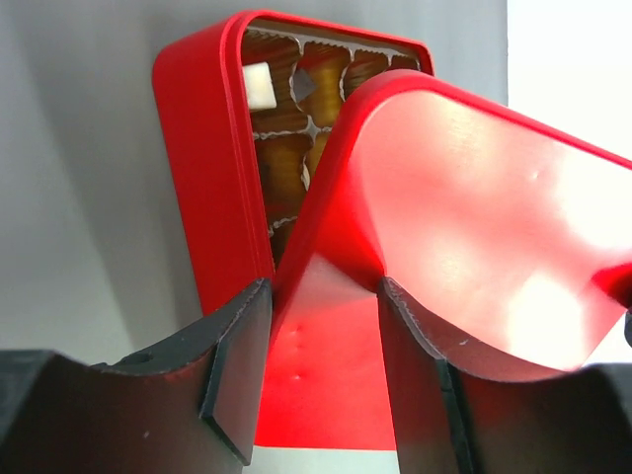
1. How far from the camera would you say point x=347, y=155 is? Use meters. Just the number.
0.118
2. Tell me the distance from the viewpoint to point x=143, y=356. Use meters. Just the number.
0.076
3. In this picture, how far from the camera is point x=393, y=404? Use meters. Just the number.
0.113
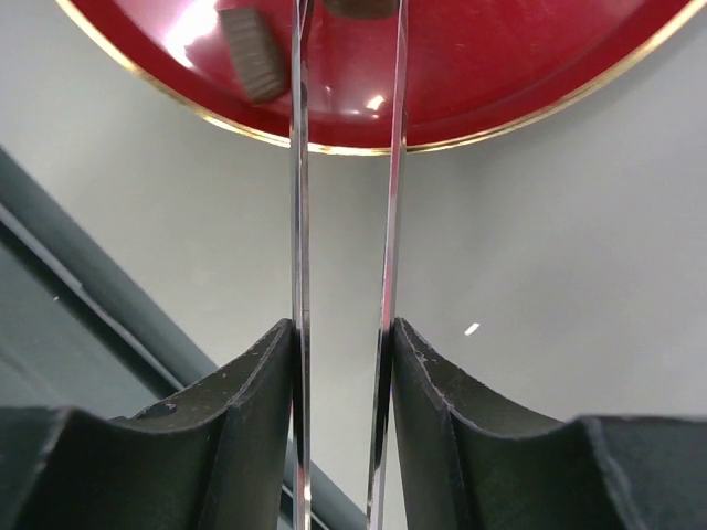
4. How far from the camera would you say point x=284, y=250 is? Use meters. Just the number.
0.210
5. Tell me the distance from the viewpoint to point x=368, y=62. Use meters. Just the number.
0.179
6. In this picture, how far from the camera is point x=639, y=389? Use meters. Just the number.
0.216
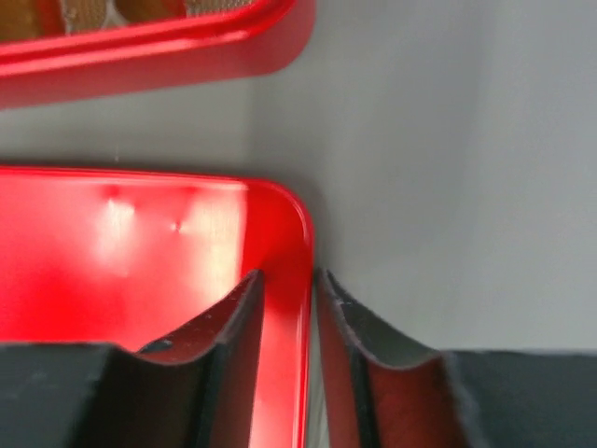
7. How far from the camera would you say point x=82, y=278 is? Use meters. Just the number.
0.153
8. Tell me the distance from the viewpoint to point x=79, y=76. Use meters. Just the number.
0.101
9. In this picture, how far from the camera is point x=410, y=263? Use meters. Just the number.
0.151
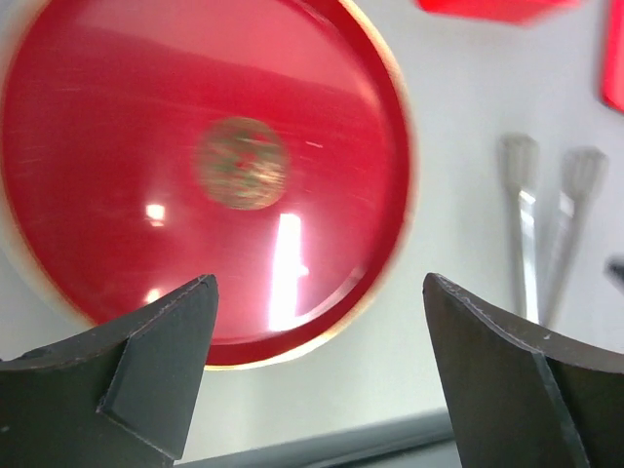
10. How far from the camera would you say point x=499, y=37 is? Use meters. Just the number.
0.415
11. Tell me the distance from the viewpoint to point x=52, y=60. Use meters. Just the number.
0.234
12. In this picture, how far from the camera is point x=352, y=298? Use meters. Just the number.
0.329
